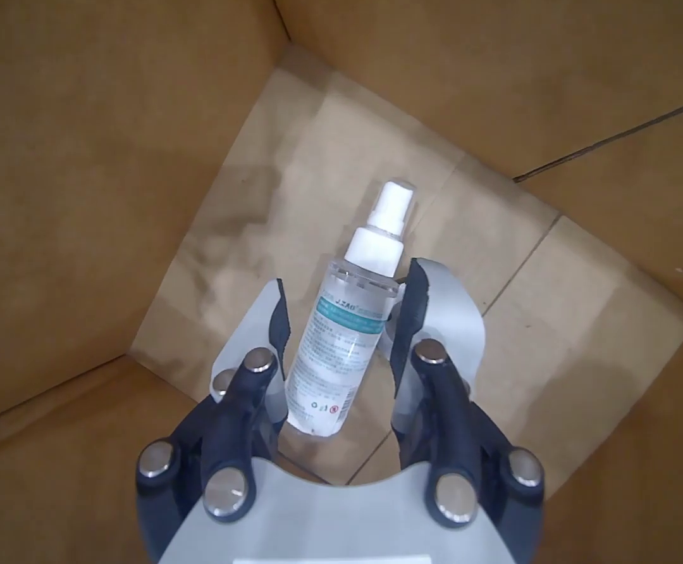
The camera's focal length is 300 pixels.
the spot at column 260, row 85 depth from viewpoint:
16.2 centimeters
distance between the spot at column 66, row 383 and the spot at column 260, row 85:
19.1 centimeters
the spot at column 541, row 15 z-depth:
6.6 centimeters
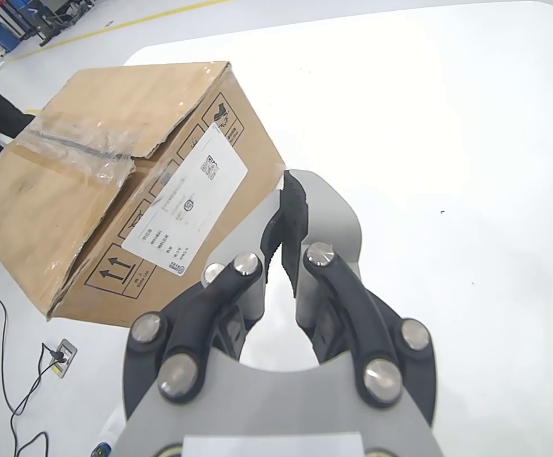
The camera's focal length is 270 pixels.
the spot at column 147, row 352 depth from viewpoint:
7.0 centimeters
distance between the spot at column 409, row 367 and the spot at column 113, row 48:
361.8 centimeters
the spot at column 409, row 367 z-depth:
6.5 centimeters
